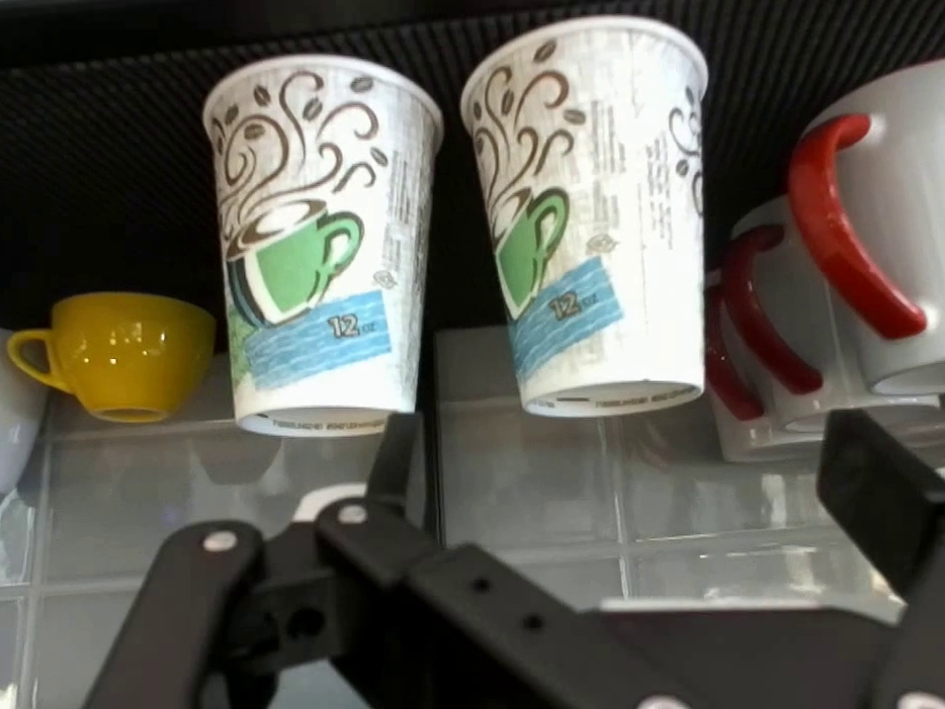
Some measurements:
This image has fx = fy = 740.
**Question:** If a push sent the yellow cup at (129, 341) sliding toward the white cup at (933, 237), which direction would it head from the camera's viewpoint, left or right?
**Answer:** right

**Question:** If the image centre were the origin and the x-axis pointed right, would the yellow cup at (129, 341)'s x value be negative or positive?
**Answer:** negative

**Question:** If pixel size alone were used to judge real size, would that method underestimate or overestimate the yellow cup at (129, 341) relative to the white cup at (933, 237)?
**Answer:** underestimate

